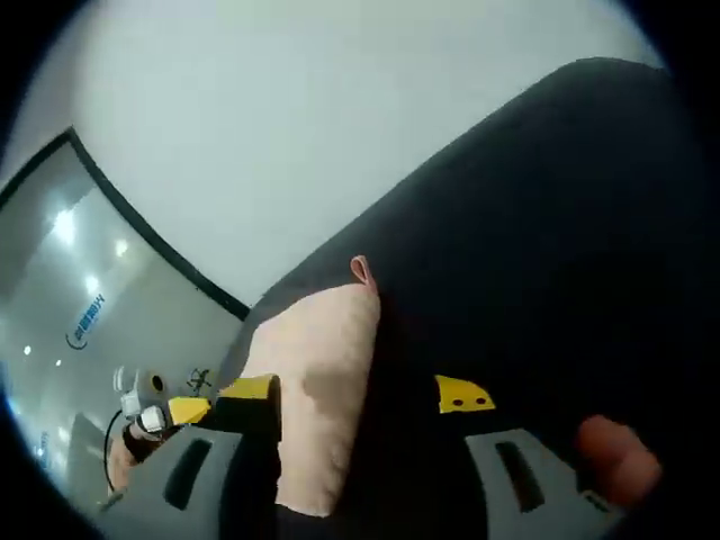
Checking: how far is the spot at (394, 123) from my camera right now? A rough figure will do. 347 mm
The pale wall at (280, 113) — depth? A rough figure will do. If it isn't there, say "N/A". 359 mm
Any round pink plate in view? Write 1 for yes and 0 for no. 0
